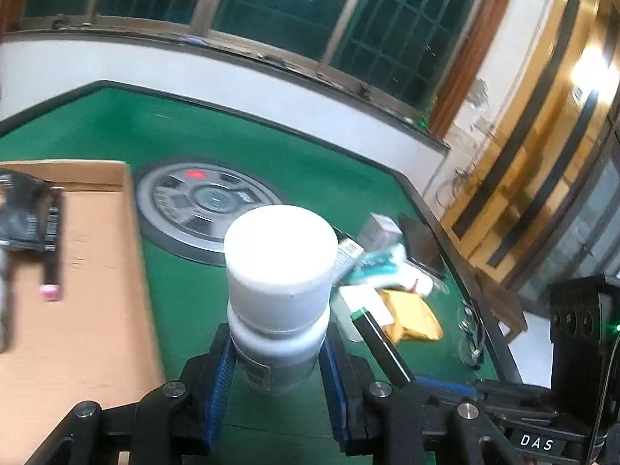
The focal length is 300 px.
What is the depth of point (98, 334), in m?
0.182
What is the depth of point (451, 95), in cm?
110.2
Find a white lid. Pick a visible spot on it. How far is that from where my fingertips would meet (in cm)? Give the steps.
Where the fingertips would meet: at (274, 335), depth ≈ 13.1 cm
White lid: at (277, 247), depth ≈ 7.9 cm
Forward = object depth − fingertip depth = 7.9 − 13.1 = -5.2 cm
Right of the fingertips ≈ 0.1 cm
Down from the fingertips ≈ -3.7 cm
Distance = √(forward² + right² + down²) = √((-5.2)² + 0.1² + (-3.7)²) = 6.4 cm
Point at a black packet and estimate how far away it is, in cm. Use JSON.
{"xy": [22, 189], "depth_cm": 19.1}
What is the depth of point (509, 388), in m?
0.164
